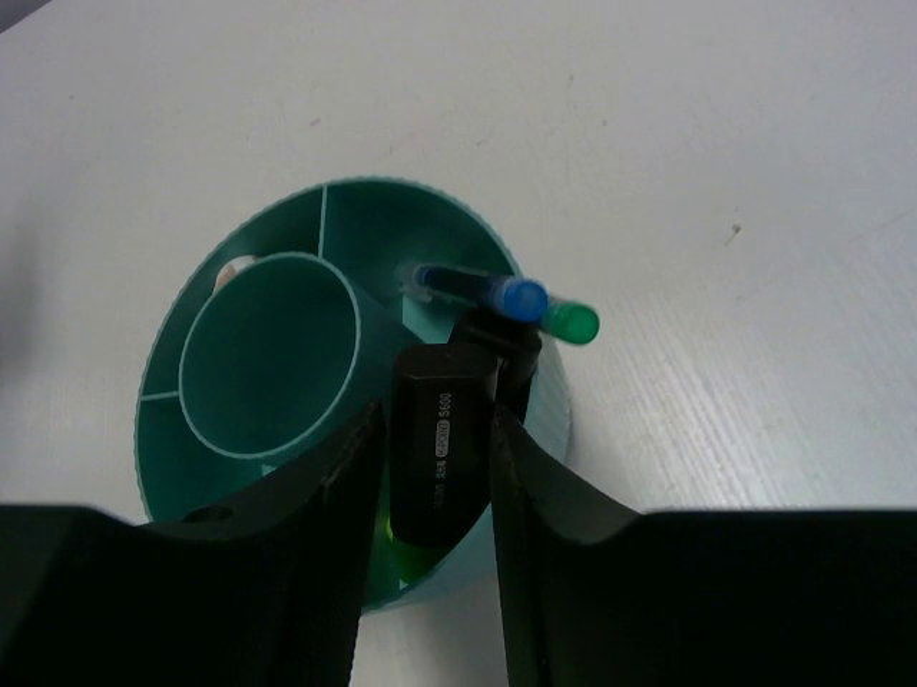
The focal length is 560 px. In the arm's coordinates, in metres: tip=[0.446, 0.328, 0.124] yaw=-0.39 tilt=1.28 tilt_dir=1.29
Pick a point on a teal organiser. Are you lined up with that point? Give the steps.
Teal organiser: pixel (260, 364)
Where the gripper would land, going straight down: (435, 414)
Gap right in the picture ≈ -0.072 m
Gap up in the picture ≈ 0.028 m
Picture right, in the arm's axes = (cos(yaw), sin(yaw)) = (cos(-0.39), sin(-0.39)) = (0.925, -0.380)
Picture up, in the arm's axes = (-sin(yaw), cos(yaw)) = (0.380, 0.925)
Move = gap right × picture right + gap up × picture up = -0.072 × (0.925, -0.380) + 0.028 × (0.380, 0.925) = (-0.056, 0.053) m
New position = tip + move = (0.446, 0.328) + (-0.056, 0.053) = (0.390, 0.381) m
Length of the move = √((-0.056)² + 0.053²) = 0.077 m
Lined up (within 0.02 m)? 0.077 ≥ 0.02, so no
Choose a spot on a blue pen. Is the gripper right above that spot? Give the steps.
Blue pen: pixel (517, 299)
Where the gripper would land, going straight down: (435, 414)
Gap right in the picture ≈ 0.028 m
Gap up in the picture ≈ 0.019 m
Picture right, in the arm's axes = (cos(yaw), sin(yaw)) = (cos(-0.39), sin(-0.39)) = (0.925, -0.380)
Picture up, in the arm's axes = (-sin(yaw), cos(yaw)) = (0.380, 0.925)
Move = gap right × picture right + gap up × picture up = 0.028 × (0.925, -0.380) + 0.019 × (0.380, 0.925) = (0.033, 0.007) m
New position = tip + move = (0.446, 0.328) + (0.033, 0.007) = (0.479, 0.335) m
Length of the move = √(0.033² + 0.007²) = 0.034 m
Lined up (within 0.02 m)? 0.034 ≥ 0.02, so no
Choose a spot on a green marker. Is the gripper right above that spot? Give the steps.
Green marker: pixel (568, 321)
Where the gripper would land, going straight down: (435, 414)
Gap right in the picture ≈ 0.039 m
Gap up in the picture ≈ 0.013 m
Picture right, in the arm's axes = (cos(yaw), sin(yaw)) = (cos(-0.39), sin(-0.39)) = (0.925, -0.380)
Picture up, in the arm's axes = (-sin(yaw), cos(yaw)) = (0.380, 0.925)
Move = gap right × picture right + gap up × picture up = 0.039 × (0.925, -0.380) + 0.013 × (0.380, 0.925) = (0.041, -0.003) m
New position = tip + move = (0.446, 0.328) + (0.041, -0.003) = (0.487, 0.325) m
Length of the move = √(0.041² + (-0.003)²) = 0.041 m
Lined up (within 0.02 m)? 0.041 ≥ 0.02, so no
